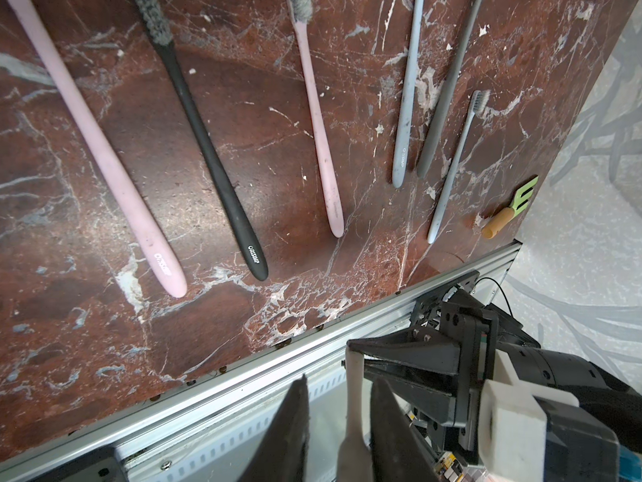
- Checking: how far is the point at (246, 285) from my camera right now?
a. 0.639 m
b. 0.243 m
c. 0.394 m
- b.
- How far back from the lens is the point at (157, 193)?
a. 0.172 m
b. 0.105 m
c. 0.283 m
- a.
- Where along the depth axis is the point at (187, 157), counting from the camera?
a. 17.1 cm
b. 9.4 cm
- a.
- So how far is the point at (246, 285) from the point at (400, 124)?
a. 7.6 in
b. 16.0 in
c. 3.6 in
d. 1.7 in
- a.
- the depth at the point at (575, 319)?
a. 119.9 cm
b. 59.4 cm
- b.
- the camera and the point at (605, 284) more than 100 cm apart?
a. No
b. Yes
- a.
